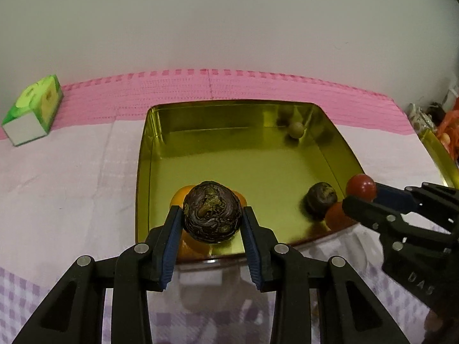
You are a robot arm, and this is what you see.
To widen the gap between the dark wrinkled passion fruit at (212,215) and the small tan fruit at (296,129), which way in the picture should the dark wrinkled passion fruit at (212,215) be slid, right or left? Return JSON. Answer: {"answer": "left"}
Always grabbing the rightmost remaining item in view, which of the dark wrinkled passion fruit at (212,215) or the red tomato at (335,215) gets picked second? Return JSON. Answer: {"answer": "the dark wrinkled passion fruit"}
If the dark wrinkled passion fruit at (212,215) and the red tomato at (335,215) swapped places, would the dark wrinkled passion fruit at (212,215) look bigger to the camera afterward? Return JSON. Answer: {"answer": "no"}
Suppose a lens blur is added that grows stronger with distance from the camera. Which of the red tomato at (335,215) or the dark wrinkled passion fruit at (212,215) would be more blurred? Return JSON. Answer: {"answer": "the red tomato"}
